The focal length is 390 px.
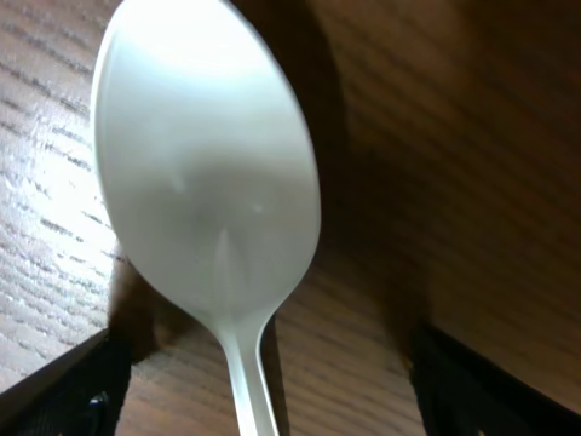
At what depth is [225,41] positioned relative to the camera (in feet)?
0.205

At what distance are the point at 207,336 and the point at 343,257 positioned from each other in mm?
38

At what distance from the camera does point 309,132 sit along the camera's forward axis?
0.075 metres

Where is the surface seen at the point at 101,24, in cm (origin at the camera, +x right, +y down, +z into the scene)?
(-3.2, -3.3, 6.5)

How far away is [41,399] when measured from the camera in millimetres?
59

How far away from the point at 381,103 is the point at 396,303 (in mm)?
46

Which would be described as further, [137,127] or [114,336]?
[114,336]

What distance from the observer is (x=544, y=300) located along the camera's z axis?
95 millimetres

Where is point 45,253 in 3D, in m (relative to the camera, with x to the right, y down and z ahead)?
(-0.054, 0.008, 0.082)

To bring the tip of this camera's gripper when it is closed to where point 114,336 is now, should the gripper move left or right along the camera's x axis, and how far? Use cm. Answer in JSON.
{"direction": "left", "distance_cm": 3.4}

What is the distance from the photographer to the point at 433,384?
0.284 feet

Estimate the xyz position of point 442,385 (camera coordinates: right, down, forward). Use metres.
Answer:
(0.031, 0.034, 0.083)

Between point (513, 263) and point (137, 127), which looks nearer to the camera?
point (137, 127)

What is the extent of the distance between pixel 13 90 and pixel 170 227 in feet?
0.124

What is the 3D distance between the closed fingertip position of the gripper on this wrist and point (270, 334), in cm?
0.7

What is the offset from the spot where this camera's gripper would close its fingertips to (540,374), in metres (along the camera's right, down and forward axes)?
(0.071, 0.006, 0.010)

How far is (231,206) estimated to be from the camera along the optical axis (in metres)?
0.074

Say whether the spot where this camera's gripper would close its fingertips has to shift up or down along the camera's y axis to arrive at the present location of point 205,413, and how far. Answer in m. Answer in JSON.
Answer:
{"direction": "down", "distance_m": 0.019}

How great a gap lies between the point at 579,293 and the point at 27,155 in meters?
0.123

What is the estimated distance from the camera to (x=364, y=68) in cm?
7.1

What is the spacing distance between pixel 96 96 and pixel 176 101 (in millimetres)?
14

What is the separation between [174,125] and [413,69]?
43mm

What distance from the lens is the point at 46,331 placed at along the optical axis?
91 millimetres

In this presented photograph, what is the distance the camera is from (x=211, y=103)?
2.59 inches
